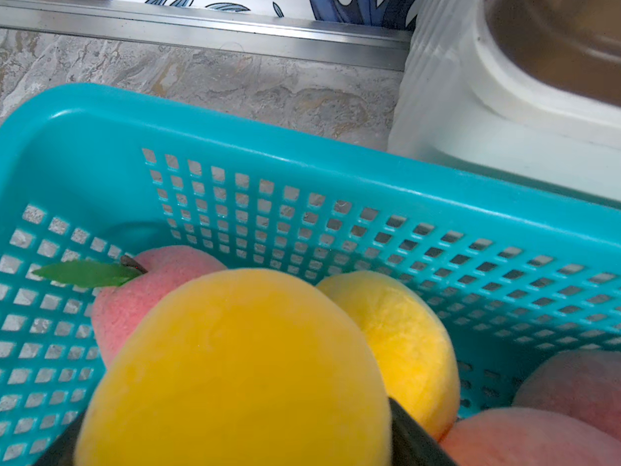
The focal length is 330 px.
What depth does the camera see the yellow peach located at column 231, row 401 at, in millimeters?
67

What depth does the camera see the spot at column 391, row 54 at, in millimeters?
284

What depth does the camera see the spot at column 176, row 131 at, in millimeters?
120

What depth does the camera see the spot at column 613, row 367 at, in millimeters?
166

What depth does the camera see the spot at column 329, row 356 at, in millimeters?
79

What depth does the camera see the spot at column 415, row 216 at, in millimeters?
134

